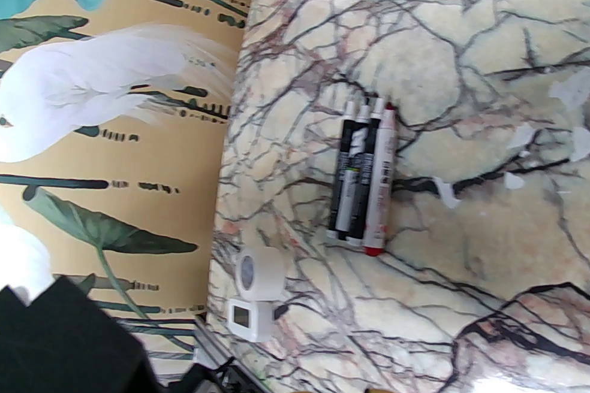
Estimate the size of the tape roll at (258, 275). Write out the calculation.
Actual span ≈ 6.4 cm
Opposite edges: (260, 247), (260, 301)
Span in pixels = 301 - 247 = 54 px
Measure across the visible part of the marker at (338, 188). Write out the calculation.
Actual span ≈ 13.6 cm
Opposite edges: (331, 238), (351, 101)
Span in pixels = √((351 - 331)² + (238 - 101)²) = 138 px
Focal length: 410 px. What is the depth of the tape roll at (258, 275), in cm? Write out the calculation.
Depth = focal length · actual span / span in pixels = 410 · 6.4 / 54 = 48.6 cm
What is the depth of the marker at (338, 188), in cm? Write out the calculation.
Depth = focal length · actual span / span in pixels = 410 · 13.6 / 138 = 40.4 cm
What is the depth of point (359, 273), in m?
0.356
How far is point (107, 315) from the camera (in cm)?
7.7
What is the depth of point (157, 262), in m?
0.684
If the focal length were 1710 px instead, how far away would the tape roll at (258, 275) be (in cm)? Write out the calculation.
Depth = focal length · actual span / span in pixels = 1710 · 6.4 / 54 = 202.7 cm
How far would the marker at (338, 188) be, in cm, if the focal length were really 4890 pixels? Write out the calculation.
Depth = focal length · actual span / span in pixels = 4890 · 13.6 / 138 = 481.9 cm
